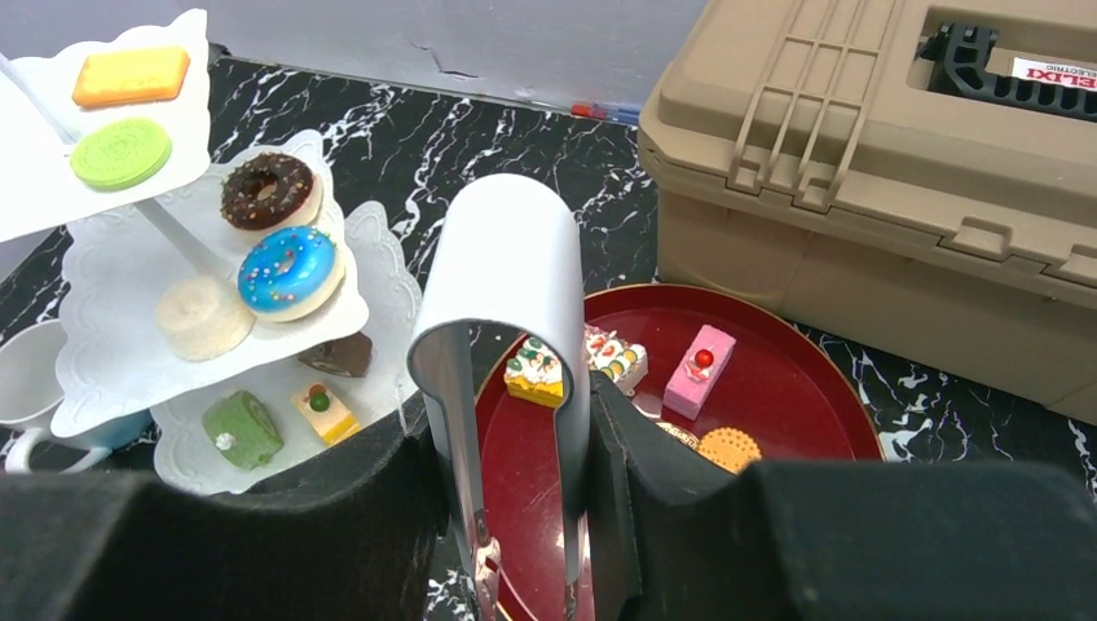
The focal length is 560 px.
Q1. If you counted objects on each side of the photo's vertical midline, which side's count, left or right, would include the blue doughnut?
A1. left

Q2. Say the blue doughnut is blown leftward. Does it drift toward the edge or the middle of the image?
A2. the edge

